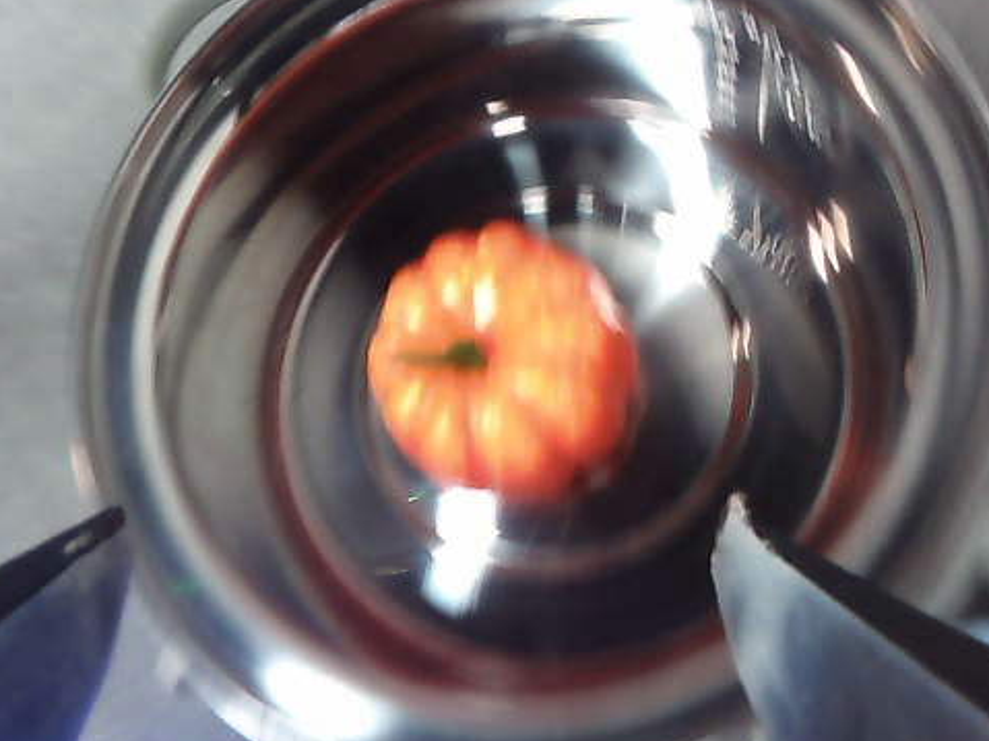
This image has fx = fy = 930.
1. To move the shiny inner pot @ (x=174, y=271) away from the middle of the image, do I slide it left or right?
left
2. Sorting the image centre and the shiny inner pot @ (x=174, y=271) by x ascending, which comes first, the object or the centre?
the object
